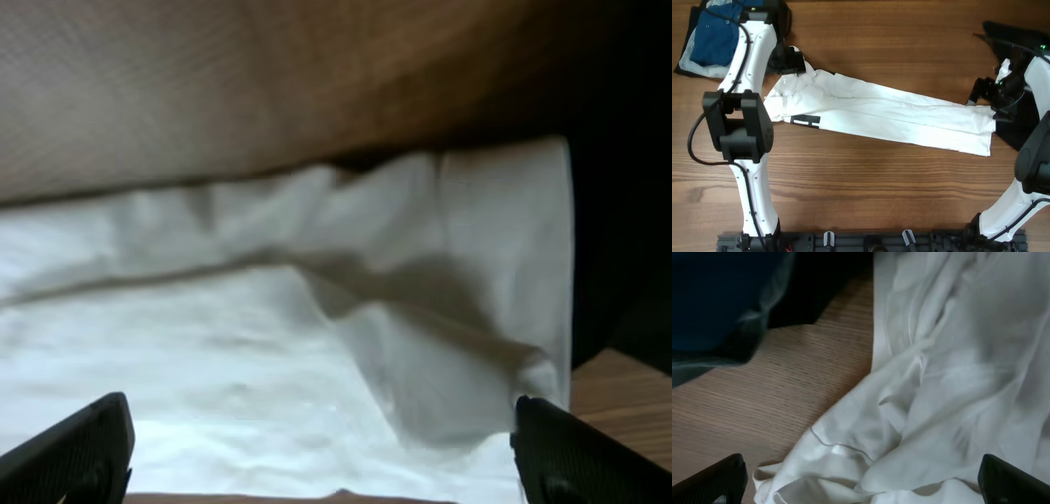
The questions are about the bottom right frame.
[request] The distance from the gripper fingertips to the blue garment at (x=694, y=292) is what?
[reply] Close to 82 millimetres.
